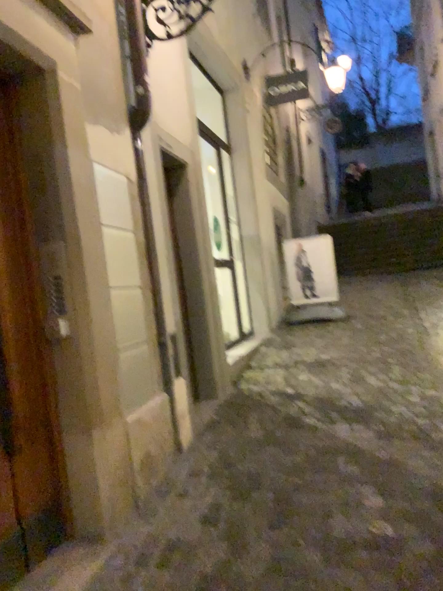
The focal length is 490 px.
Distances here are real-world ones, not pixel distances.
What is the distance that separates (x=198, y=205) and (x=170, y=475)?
2.12 meters

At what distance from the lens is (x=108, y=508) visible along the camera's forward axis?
219 cm

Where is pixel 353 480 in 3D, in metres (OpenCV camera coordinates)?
(0.67, 0.97, 2.49)

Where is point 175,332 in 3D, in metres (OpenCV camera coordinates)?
(-0.29, 0.28, 3.16)

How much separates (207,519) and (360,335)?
312 centimetres

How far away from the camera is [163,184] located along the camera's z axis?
154 inches

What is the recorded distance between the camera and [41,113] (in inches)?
86.8

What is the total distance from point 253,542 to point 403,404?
181cm

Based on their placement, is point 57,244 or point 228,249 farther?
point 228,249

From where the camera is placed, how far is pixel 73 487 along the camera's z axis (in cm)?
223

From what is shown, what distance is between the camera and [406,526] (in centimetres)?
207

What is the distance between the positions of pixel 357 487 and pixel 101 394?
4.34 ft

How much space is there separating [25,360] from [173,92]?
2.36 m

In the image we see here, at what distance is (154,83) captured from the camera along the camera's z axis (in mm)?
3613

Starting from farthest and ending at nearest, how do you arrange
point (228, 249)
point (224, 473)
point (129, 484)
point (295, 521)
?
point (228, 249) > point (224, 473) > point (129, 484) > point (295, 521)

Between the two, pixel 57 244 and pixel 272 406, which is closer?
pixel 57 244

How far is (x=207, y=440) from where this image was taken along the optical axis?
3.13 metres

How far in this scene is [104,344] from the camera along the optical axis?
7.43 feet

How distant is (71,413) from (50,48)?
1.61m

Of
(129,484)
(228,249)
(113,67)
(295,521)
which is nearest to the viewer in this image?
(295,521)

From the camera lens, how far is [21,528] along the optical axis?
1944 mm

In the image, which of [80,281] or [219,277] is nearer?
[80,281]

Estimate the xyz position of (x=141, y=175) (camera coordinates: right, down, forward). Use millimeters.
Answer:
(-478, -680, 2943)
